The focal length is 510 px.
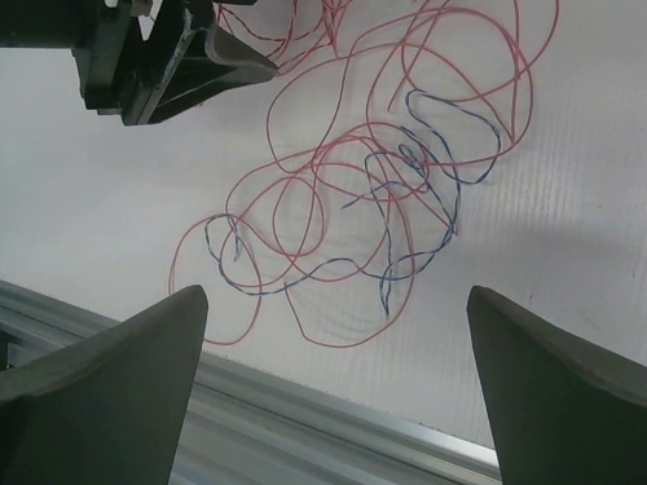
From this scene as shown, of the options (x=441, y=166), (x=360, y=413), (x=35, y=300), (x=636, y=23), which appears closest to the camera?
(x=636, y=23)

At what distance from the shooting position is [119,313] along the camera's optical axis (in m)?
0.407

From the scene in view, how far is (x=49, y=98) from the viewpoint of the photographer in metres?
0.427

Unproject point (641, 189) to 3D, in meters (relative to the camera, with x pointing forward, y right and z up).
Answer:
(0.224, 0.145, 0.024)

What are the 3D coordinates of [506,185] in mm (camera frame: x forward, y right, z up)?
(253, 93, 29)

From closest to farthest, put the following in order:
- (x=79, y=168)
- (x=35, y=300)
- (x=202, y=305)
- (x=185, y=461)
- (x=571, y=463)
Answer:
(x=571, y=463) < (x=202, y=305) < (x=185, y=461) < (x=79, y=168) < (x=35, y=300)

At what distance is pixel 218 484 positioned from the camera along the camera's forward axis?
368mm

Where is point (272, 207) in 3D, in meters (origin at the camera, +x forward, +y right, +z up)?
(0.325, -0.032, 0.022)

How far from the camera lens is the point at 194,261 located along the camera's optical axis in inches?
14.23

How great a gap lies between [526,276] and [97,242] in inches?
12.88

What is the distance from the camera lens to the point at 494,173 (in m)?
0.256

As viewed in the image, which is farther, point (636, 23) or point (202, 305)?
point (636, 23)

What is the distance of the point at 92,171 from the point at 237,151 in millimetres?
147

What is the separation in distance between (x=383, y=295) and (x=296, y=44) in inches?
6.29

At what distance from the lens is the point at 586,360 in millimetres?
87

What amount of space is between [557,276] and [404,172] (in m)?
0.096

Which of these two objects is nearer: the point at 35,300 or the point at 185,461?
the point at 185,461

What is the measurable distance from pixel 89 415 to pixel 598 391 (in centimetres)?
8.0

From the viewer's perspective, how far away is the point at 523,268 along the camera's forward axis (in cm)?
25.2

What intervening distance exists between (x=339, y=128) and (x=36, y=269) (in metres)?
0.323

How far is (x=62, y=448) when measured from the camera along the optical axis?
75 millimetres

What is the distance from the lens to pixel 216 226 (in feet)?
1.144

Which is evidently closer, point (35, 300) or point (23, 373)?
point (23, 373)
